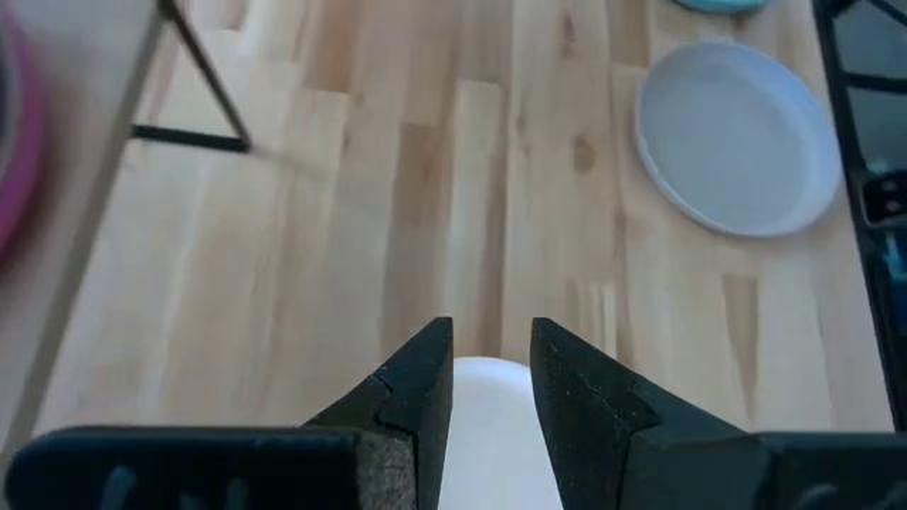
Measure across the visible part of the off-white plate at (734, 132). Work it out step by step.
True size ~ 18.7 cm
Edges: (658, 63), (815, 220)
Size in the image = sqrt((815 - 658)**2 + (220 - 63)**2) = 222 px
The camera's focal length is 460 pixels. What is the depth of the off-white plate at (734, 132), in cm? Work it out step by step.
Depth = focal length * true size / size in the image = 460 * 18.7 / 222 = 38.7 cm
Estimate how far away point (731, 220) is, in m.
0.38
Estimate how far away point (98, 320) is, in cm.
29.6
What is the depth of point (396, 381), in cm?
7.1
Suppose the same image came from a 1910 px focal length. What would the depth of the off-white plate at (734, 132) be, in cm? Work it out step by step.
Depth = focal length * true size / size in the image = 1910 * 18.7 / 222 = 160.9 cm
